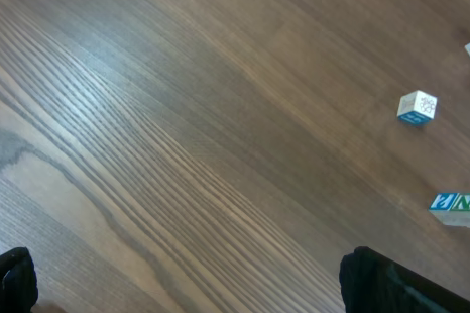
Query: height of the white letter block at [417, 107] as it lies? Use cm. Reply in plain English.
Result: Its top is 3.1 cm up.
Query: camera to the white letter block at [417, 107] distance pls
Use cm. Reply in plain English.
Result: It's roughly 41.4 cm from the lens.
